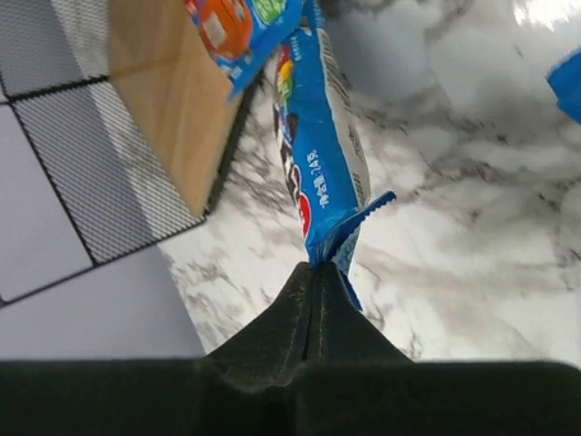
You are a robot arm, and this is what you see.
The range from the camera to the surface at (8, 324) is 57.0 centimetres.
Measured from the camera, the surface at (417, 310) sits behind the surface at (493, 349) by 3.4 centimetres.
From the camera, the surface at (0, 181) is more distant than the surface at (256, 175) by 23.2 centimetres.
